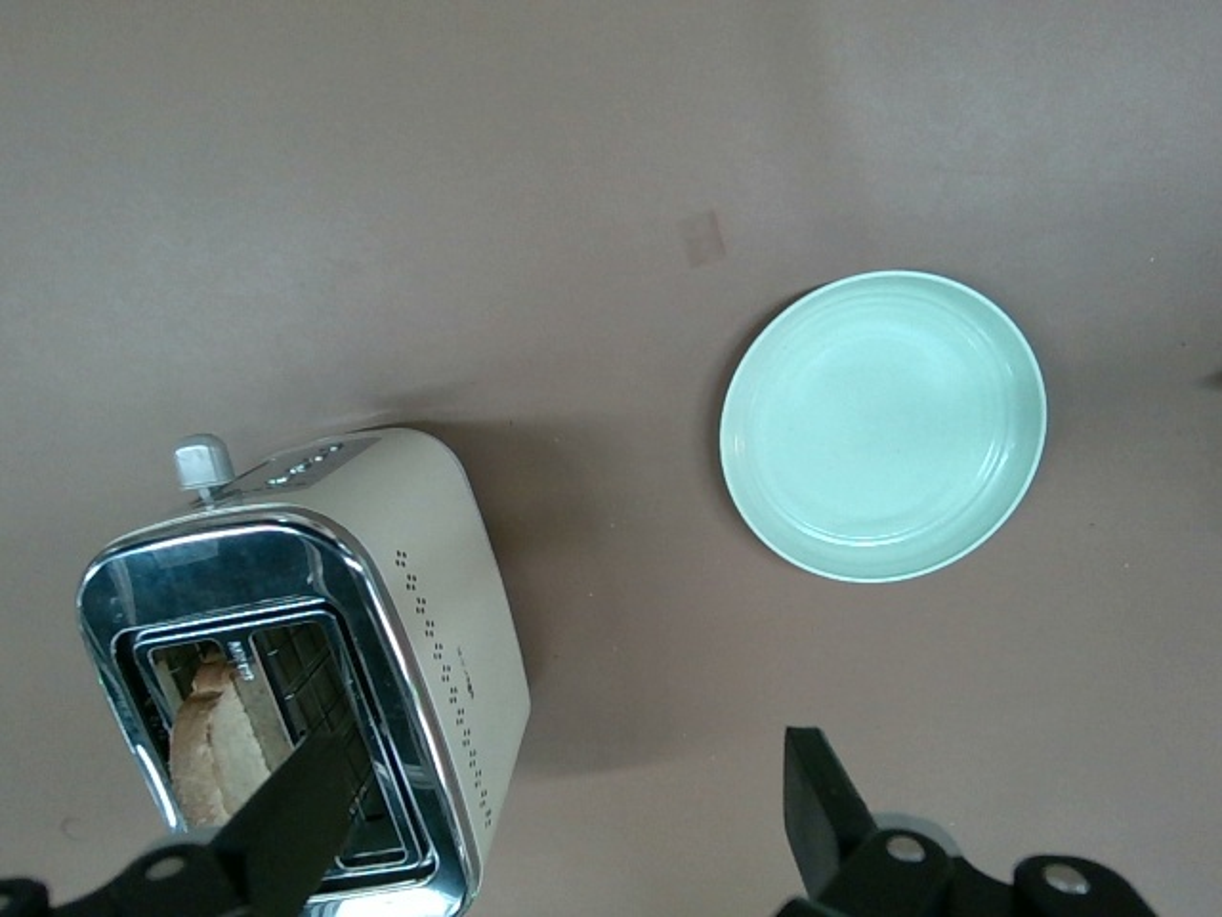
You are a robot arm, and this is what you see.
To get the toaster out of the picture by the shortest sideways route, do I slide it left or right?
left
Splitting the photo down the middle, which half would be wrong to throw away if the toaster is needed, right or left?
left
